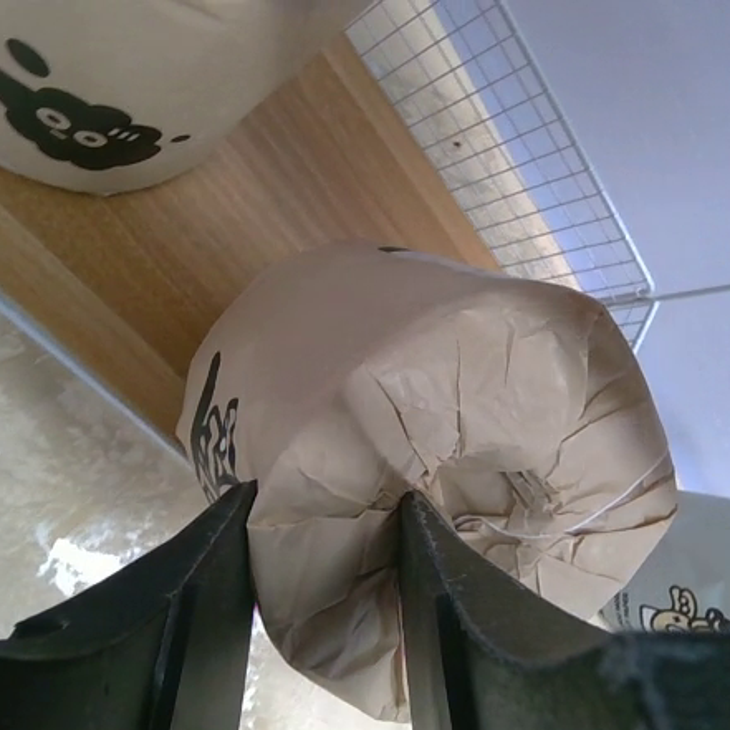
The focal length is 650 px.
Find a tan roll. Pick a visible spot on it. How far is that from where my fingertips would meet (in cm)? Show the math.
Where the fingertips would meet: at (329, 509), depth ≈ 14.8 cm
Tan roll: at (462, 414), depth ≈ 12.9 cm
Ahead = object depth - fingertip depth = 12.9 - 14.8 = -1.9 cm
Right of the fingertips ≈ 2.8 cm
Down from the fingertips ≈ -2.2 cm
Distance = √(ahead² + right² + down²) = √((-1.9)² + 2.8² + (-2.2)²) = 4.0 cm
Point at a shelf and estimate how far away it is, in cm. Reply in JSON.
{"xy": [247, 207], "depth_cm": 25.4}
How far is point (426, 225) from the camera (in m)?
0.315
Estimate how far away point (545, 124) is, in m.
0.363
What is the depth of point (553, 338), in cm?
13.0
